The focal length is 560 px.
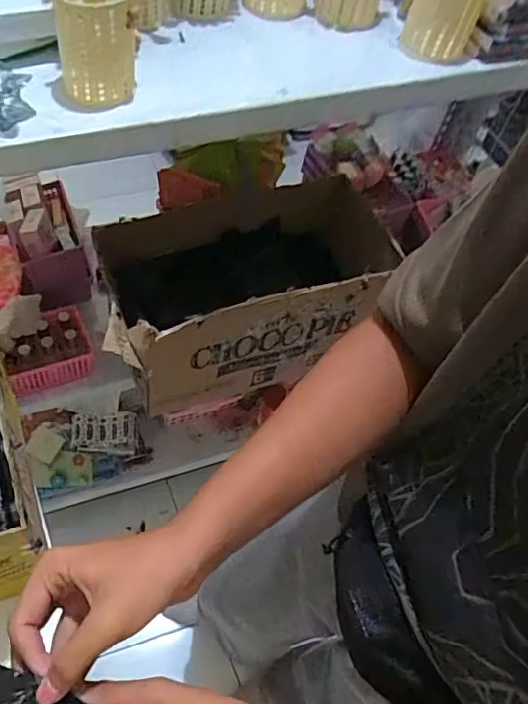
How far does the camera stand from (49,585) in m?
0.332

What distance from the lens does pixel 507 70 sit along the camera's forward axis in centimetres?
84.4

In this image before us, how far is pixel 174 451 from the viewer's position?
1390mm

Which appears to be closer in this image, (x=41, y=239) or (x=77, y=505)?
(x=41, y=239)

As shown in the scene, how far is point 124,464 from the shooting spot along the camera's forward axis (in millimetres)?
1333

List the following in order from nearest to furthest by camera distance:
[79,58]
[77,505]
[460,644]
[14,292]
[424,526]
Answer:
[460,644]
[424,526]
[79,58]
[14,292]
[77,505]

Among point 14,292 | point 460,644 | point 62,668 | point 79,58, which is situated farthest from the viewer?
point 14,292

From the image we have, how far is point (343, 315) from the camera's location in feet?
3.108

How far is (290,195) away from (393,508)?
2.309ft

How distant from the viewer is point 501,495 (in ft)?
1.281

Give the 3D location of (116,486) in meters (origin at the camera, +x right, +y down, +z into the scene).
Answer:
(-0.370, 0.341, 1.324)

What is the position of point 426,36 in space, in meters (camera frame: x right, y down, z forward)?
(0.191, -0.383, 0.790)

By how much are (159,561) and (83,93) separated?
52.4 centimetres

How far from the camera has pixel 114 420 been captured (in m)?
1.330

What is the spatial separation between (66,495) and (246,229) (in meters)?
0.751

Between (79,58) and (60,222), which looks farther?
(60,222)

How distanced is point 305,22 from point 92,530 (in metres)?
1.179

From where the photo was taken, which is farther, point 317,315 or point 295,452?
point 317,315

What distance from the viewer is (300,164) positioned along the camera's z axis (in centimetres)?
127.9

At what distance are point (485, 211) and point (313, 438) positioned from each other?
18.1 cm

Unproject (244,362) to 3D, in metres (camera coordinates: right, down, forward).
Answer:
(-0.037, 0.023, 0.938)

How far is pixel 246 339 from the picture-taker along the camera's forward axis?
0.880 meters

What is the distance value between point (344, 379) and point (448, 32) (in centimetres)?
53.7
